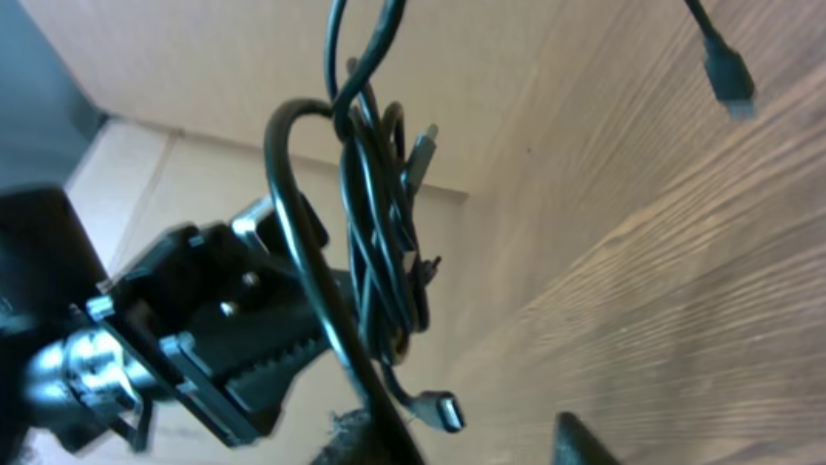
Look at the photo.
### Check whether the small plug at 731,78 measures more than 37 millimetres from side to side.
No

